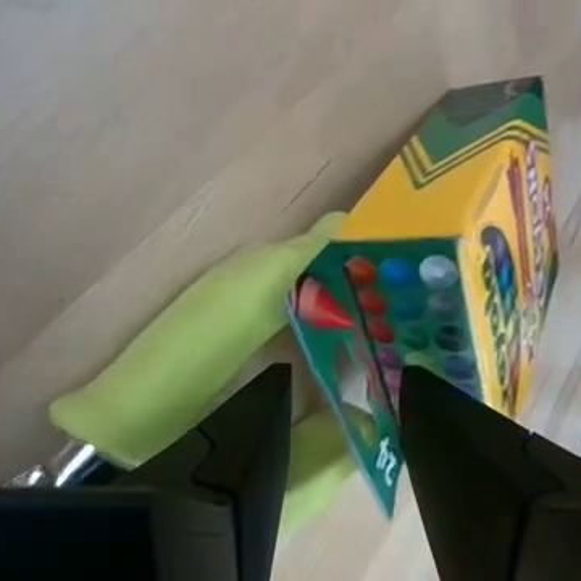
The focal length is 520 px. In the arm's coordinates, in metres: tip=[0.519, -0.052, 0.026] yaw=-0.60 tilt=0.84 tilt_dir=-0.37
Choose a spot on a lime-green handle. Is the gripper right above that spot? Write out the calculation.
Lime-green handle: pixel (192, 349)
Where the gripper would land: (328, 382)
Offset right in the image ≈ -0.026 m
Offset up in the image ≈ 0.011 m
Image right, in the arm's axes = (cos(yaw), sin(yaw)) = (cos(-0.60), sin(-0.60)) = (0.825, -0.565)
Image up, in the arm's axes = (-sin(yaw), cos(yaw)) = (0.565, 0.825)
Move = offset right × image right + offset up × image up = -0.026 × (0.825, -0.565) + 0.011 × (0.565, 0.825) = (-0.015, 0.024) m
New position = tip + move = (0.519, -0.052) + (-0.015, 0.024) = (0.504, -0.028) m
Length of the move = √((-0.015)² + 0.024²) = 0.028 m
Lined up (within 0.02 m)? 0.028 ≥ 0.02, so no
